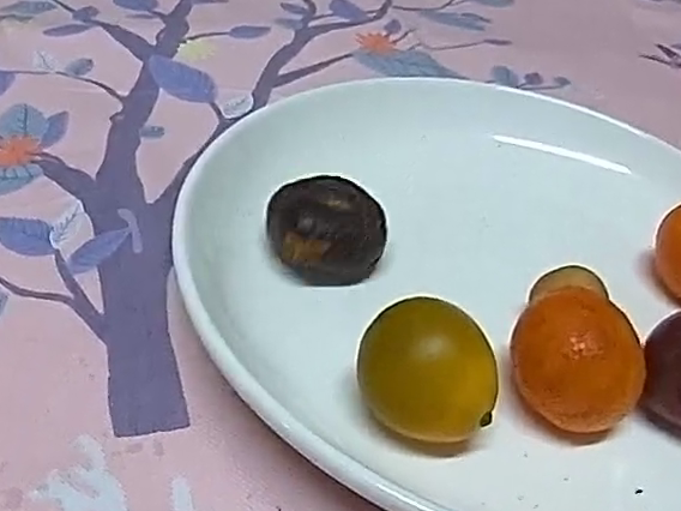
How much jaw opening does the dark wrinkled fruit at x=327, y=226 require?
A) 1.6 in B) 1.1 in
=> A)
